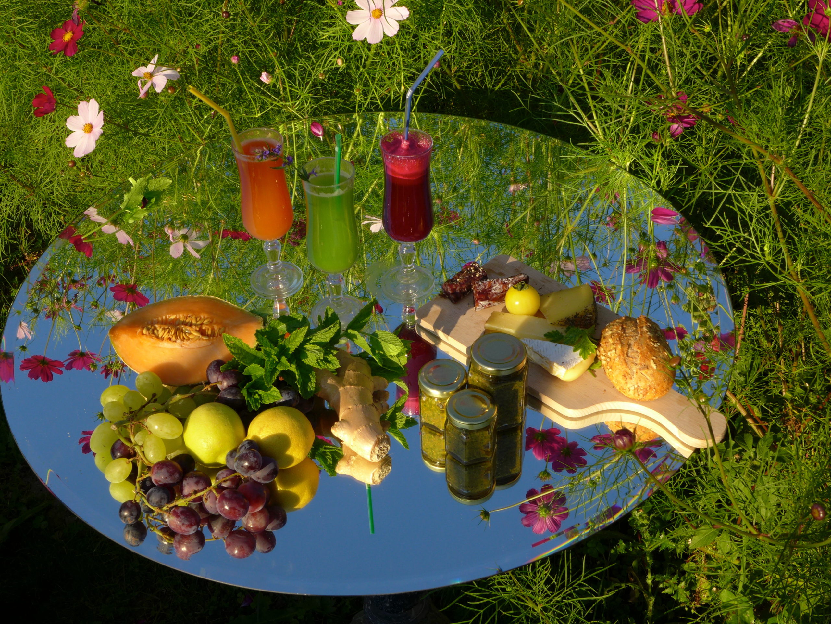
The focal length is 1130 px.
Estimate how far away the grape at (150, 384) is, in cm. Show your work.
Edges: (135, 384), (162, 384)
Physical size ≈ 2.7 cm
Size in pixels = 162 - 135 = 27 px
Distance from the camera = focal length * physical size / size in pixels = 1130 * 2.7 / 27 = 113.0 cm
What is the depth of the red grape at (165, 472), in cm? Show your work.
Edges: (150, 472), (183, 472)
Physical size ≈ 3.0 cm
Size in pixels = 183 - 150 = 33 px
Distance from the camera = focal length * physical size / size in pixels = 1130 * 3.0 / 33 = 102.7 cm
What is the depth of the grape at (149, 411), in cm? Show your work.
Edges: (137, 414), (162, 405)
Physical size ≈ 2.5 cm
Size in pixels = sqrt((162 - 137)^2 + (414 - 405)^2) = 27 px
Distance from the camera = focal length * physical size / size in pixels = 1130 * 2.5 / 27 = 104.6 cm
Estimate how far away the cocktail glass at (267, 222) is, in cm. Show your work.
Edges: (254, 128), (282, 314)
Physical size ≈ 20.0 cm
Size in pixels = sqrt((282 - 254)^2 + (314 - 128)^2) = 188 px
Distance from the camera = focal length * physical size / size in pixels = 1130 * 20.0 / 188 = 120.2 cm
